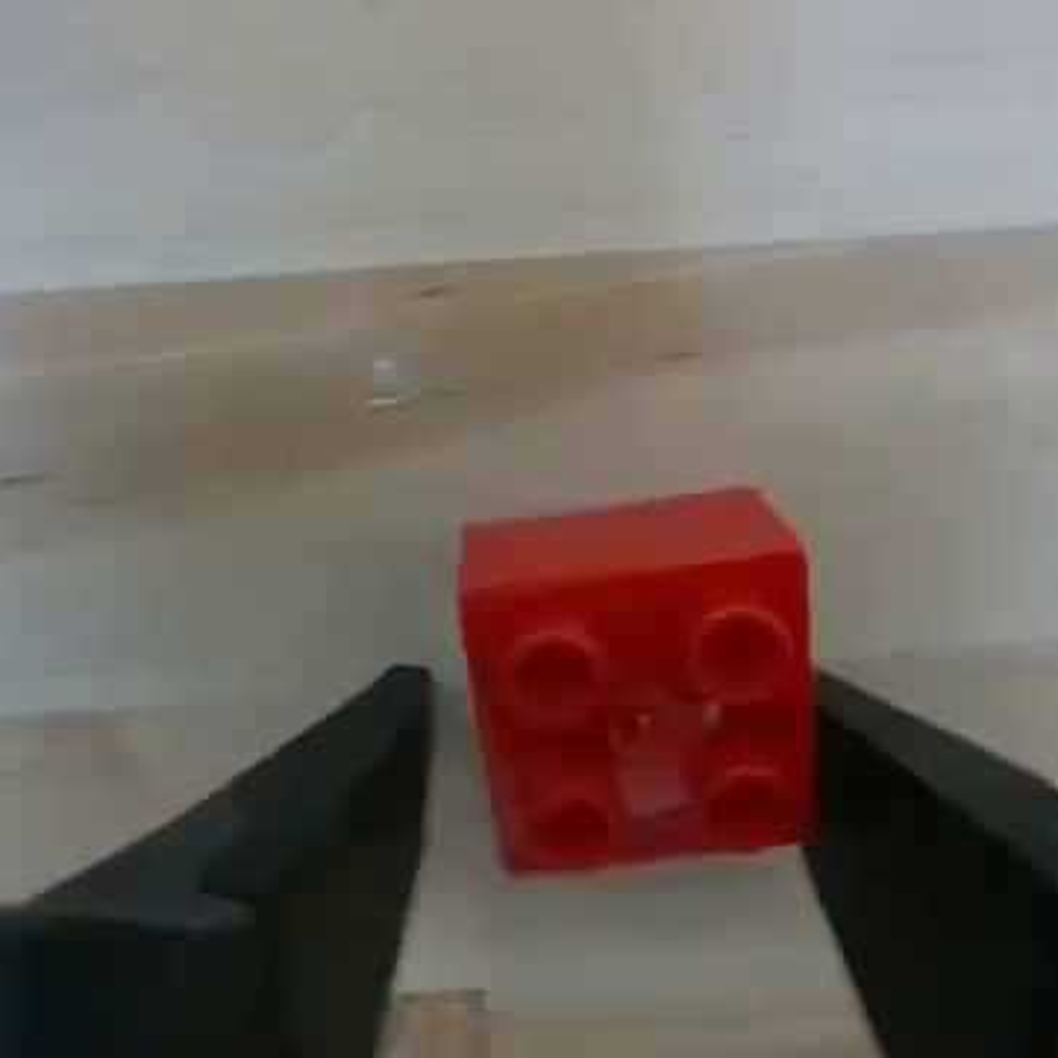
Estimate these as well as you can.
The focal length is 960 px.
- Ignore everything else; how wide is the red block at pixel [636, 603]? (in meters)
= 0.030
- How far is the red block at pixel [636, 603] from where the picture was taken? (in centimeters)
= 8.2
